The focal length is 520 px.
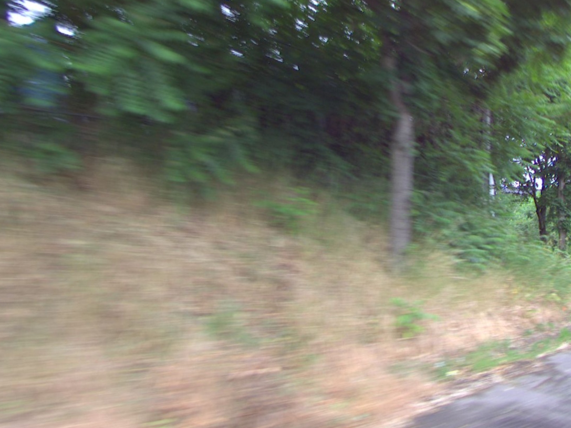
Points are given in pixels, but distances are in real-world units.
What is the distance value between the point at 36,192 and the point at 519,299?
7270 mm

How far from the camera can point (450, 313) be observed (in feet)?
22.1

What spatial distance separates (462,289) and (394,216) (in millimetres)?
1346

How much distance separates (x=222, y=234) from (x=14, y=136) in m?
2.43

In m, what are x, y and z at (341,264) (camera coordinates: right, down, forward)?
(0.76, 0.65, 6.90)

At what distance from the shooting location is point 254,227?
266 inches

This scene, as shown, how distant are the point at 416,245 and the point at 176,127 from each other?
382cm

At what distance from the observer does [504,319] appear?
7753mm

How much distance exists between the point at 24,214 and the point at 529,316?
7.56m

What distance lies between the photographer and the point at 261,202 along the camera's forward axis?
6.98 metres

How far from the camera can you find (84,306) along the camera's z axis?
4.35 m

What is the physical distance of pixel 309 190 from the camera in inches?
277

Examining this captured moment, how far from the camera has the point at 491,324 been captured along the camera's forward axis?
7.31 meters

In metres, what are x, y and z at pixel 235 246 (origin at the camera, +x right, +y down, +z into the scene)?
(-0.56, 0.36, 6.01)

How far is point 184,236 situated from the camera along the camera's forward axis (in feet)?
19.6

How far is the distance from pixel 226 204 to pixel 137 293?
2164 mm

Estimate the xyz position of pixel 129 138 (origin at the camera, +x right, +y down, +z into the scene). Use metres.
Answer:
(-1.97, -0.91, 6.87)

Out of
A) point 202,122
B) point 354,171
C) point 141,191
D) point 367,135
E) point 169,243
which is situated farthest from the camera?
point 367,135

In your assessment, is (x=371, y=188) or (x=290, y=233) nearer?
(x=290, y=233)

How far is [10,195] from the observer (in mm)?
5003

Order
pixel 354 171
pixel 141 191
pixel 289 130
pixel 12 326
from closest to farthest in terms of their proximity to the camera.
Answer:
pixel 12 326 → pixel 141 191 → pixel 289 130 → pixel 354 171

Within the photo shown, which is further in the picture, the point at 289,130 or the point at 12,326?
the point at 289,130
